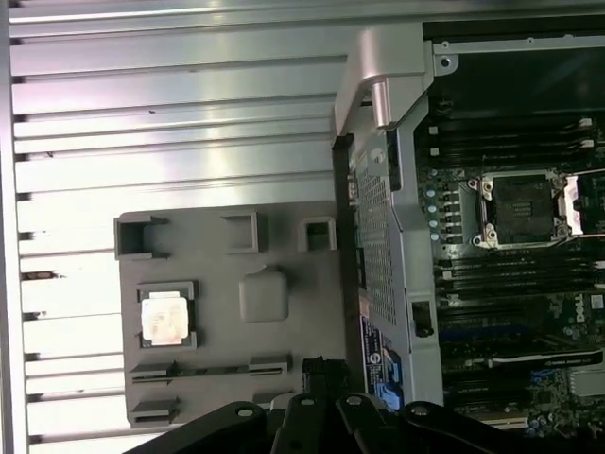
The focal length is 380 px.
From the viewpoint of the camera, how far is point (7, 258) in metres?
0.366

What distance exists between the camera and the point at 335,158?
364 mm

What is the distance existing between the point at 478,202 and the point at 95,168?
0.381 meters

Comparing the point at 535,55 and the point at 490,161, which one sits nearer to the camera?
the point at 535,55

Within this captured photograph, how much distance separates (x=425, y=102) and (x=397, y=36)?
1.64 inches

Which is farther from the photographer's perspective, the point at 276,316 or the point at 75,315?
the point at 75,315

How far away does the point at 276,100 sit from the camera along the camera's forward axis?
38.0 cm

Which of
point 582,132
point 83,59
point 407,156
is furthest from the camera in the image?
point 83,59

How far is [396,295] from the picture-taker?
22.5 cm

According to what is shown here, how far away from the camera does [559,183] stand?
1.180ft

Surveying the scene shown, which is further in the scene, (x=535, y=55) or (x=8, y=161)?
(x=8, y=161)

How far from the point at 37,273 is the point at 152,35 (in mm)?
269

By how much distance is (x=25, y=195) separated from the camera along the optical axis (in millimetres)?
373

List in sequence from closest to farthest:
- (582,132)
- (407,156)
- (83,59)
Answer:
(407,156) → (582,132) → (83,59)

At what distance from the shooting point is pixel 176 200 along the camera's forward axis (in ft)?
1.225

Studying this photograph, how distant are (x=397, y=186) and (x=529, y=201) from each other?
21.4 cm

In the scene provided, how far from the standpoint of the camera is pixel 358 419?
0.103 meters

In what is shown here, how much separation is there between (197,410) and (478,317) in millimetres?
286

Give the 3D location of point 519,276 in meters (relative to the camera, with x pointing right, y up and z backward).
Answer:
(0.210, -0.044, -0.359)

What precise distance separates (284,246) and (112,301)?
7.04 inches

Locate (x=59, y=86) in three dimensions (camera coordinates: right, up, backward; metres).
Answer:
(-0.247, 0.147, -0.375)

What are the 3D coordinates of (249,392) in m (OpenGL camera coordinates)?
(-0.052, -0.156, -0.361)

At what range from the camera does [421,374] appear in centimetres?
20.4
